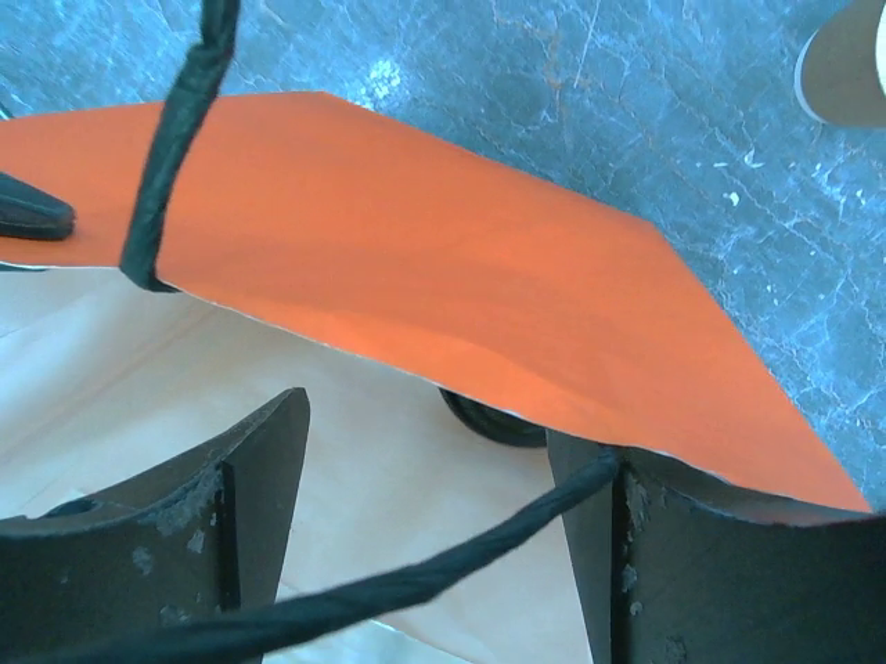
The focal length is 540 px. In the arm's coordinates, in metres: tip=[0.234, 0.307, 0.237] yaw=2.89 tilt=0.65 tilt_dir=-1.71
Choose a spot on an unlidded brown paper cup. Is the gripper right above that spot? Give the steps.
Unlidded brown paper cup: at (841, 62)
Spot straight below the gripper: (464, 293)
Gap right in the image ≈ 0.188 m
Gap up in the image ≈ 0.125 m
Image right, in the arm's axes = (cos(yaw), sin(yaw)) = (cos(2.89), sin(2.89)) = (-0.969, 0.249)
Image up, in the arm's axes = (-sin(yaw), cos(yaw)) = (-0.249, -0.969)
Move = gap right × image right + gap up × image up = 0.188 × (-0.969, 0.249) + 0.125 × (-0.249, -0.969) = (-0.213, -0.074) m
New position = tip + move = (0.234, 0.307) + (-0.213, -0.074) = (0.021, 0.233) m
Distance to move = √((-0.213)² + (-0.074)²) = 0.225 m
Lined up (within 0.02 m)? 0.225 ≥ 0.02, so no
